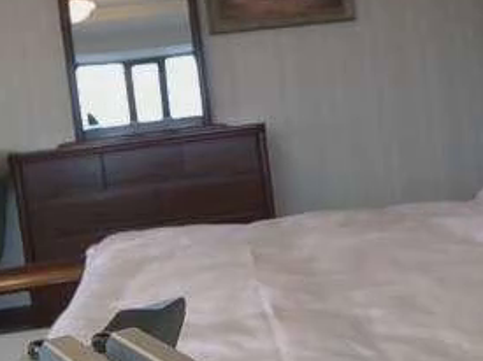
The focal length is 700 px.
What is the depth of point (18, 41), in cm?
350.6
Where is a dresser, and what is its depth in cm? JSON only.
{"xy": [204, 174], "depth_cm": 319.9}
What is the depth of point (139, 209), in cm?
314.9
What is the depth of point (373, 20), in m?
3.821
